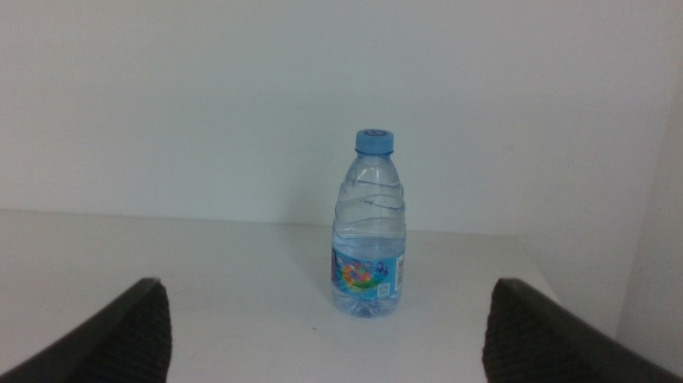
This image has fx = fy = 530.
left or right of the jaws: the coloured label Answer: right
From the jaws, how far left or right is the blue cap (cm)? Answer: right by 4.9 centimeters
